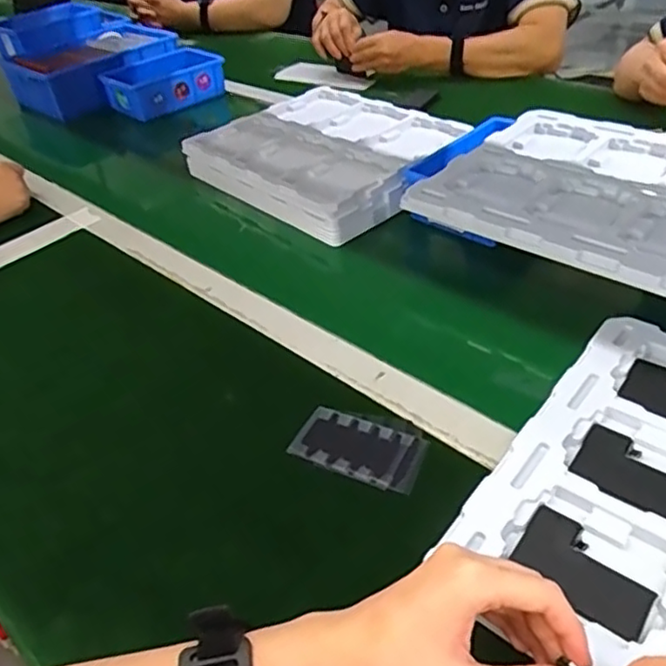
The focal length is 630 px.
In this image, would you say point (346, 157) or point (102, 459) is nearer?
point (102, 459)

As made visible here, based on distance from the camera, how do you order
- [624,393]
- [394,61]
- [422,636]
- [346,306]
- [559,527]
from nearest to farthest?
1. [422,636]
2. [559,527]
3. [624,393]
4. [346,306]
5. [394,61]

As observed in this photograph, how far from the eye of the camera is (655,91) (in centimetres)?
78.0

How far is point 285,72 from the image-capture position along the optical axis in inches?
50.67

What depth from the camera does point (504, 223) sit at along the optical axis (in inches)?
22.90

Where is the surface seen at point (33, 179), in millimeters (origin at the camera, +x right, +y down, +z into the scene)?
(-482, -247, 1007)

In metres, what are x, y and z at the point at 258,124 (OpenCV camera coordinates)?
(-0.116, -0.323, 0.966)

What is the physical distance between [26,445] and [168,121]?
893mm

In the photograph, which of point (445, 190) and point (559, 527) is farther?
point (445, 190)

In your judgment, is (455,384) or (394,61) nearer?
(455,384)

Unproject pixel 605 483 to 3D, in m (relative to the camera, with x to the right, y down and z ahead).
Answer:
(0.185, 0.102, 0.425)

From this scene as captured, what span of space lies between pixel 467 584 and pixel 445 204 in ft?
1.365

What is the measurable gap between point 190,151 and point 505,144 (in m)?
0.461

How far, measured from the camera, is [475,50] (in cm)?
111.3

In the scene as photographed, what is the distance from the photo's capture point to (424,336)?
702 millimetres

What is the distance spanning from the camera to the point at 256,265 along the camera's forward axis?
0.794 metres

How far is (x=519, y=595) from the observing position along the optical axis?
0.293 metres

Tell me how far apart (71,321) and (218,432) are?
0.234 meters

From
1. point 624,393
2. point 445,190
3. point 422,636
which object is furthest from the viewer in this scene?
point 445,190

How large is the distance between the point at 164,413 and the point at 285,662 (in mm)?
269

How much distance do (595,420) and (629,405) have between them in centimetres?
3.3

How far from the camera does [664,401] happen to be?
1.593 feet

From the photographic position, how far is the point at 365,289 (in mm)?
744
